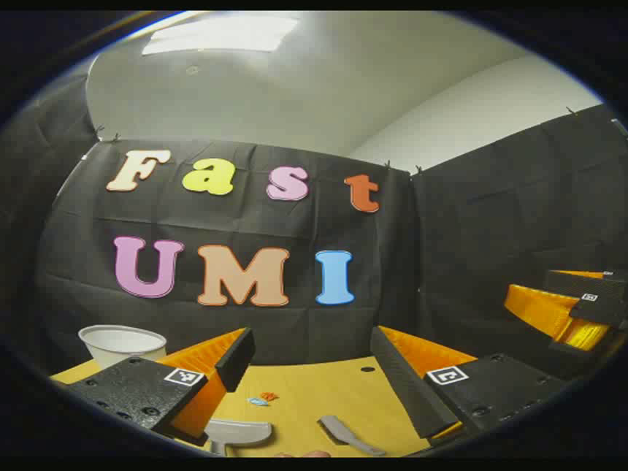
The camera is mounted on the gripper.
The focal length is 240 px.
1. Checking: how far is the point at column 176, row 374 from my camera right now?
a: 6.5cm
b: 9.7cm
a: 6.5cm
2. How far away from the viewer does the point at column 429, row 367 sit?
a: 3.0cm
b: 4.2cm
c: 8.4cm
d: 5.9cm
c: 8.4cm
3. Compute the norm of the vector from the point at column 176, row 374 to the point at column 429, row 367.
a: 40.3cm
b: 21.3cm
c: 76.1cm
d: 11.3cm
d: 11.3cm
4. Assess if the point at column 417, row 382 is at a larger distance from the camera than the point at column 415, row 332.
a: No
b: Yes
a: No
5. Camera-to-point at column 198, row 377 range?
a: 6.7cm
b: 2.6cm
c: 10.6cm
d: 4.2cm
a: 6.7cm
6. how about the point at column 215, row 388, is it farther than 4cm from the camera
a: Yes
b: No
a: Yes
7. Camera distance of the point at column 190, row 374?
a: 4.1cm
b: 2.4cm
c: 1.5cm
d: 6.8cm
d: 6.8cm
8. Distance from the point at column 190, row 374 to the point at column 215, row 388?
1.8cm
